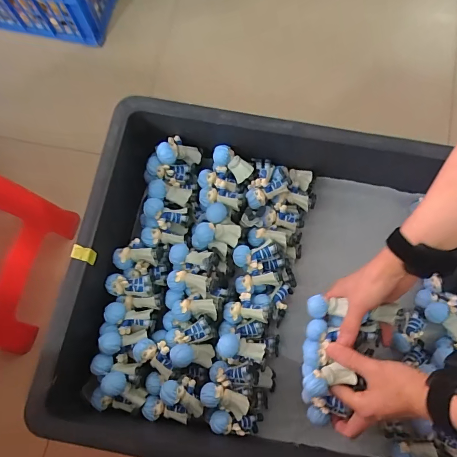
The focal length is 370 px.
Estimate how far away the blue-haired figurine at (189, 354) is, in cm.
44.8
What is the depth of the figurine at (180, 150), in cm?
49.4
